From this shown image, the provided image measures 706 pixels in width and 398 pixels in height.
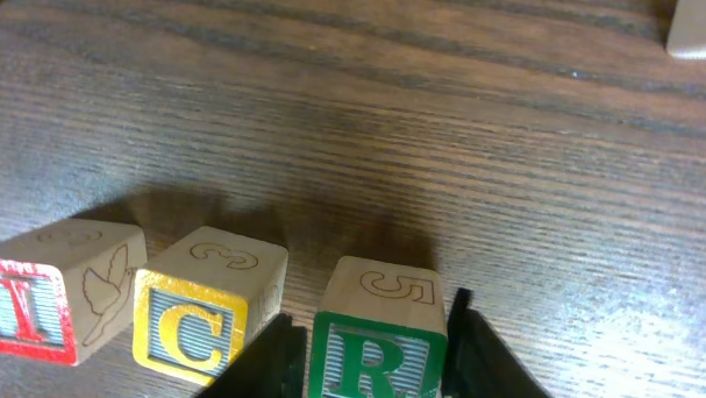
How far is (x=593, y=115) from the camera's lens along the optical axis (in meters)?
0.092

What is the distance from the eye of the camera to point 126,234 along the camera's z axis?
116mm

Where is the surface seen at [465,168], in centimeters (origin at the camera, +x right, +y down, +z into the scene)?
(3.0, -0.8, 10.0)

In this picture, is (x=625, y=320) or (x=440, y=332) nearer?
(x=440, y=332)

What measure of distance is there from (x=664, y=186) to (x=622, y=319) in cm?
3.9

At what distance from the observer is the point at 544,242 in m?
0.103

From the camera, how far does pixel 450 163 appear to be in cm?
10.1

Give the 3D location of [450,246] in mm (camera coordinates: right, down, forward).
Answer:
(28, 13, 107)

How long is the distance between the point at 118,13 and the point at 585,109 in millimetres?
126

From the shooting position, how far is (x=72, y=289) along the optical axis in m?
0.097

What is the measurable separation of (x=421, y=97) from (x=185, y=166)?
0.072m

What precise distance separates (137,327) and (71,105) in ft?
0.233

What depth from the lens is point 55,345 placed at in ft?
0.330

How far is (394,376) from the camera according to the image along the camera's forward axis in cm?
8.2

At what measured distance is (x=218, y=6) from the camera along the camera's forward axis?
99 millimetres

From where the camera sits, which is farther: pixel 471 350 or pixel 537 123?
pixel 537 123

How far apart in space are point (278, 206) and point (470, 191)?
5.5cm

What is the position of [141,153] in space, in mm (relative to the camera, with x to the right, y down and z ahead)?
(-65, -14, 114)

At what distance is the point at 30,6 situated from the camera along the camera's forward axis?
107 millimetres

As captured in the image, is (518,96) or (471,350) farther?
(518,96)

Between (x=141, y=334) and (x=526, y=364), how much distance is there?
109 millimetres
